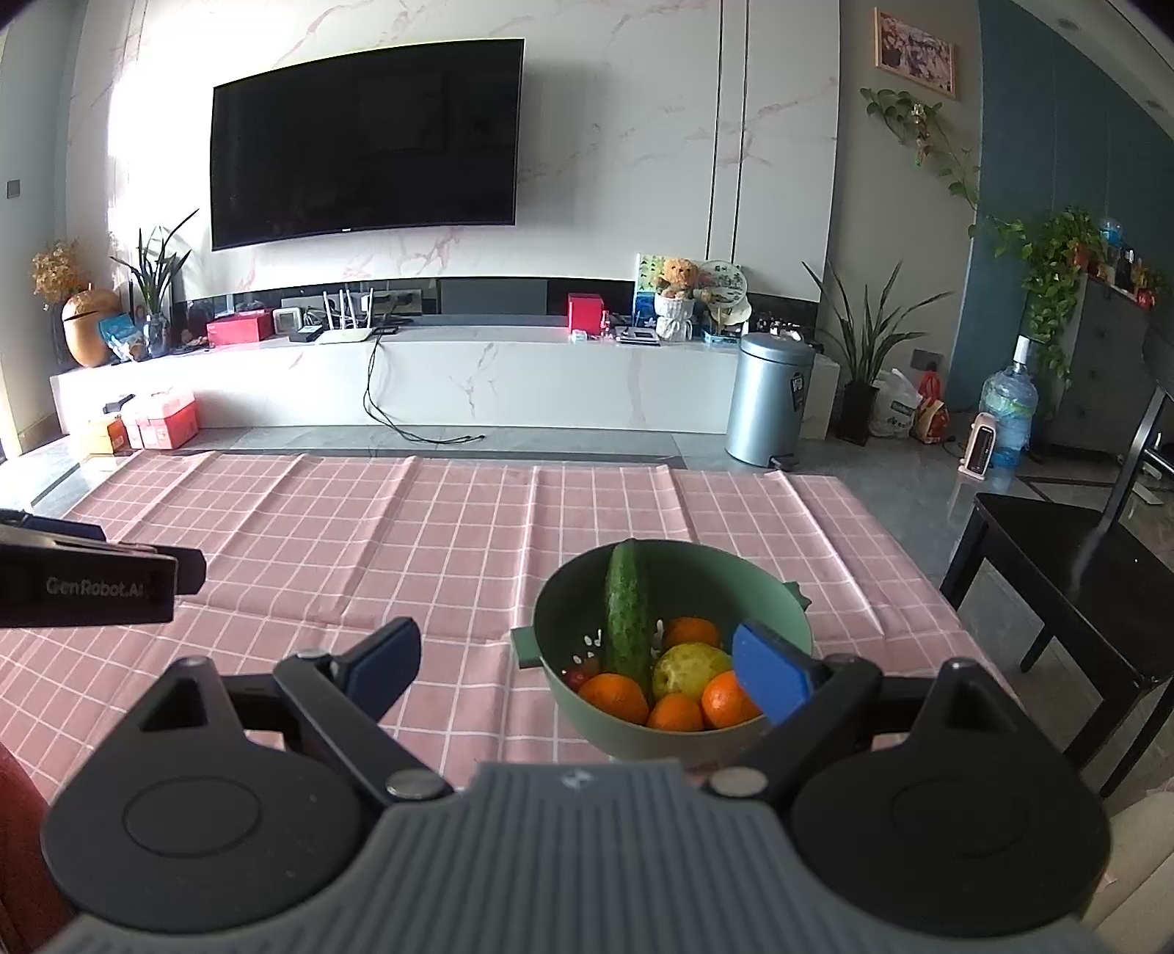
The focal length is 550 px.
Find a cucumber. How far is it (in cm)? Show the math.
Pixel: (629, 621)
Endpoints: (606, 618), (650, 619)
Span in the image = sqrt((650 - 606)**2 + (619 - 618)**2) = 44 px
Physical span ~ 3.2 cm
Depth = focal length * physical span / span in the image = 550 * 3.2 / 44 = 40.0 cm
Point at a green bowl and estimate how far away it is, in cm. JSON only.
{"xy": [687, 577], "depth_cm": 44.3}
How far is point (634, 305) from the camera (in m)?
1.918
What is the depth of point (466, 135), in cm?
150.9
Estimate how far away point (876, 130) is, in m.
1.577
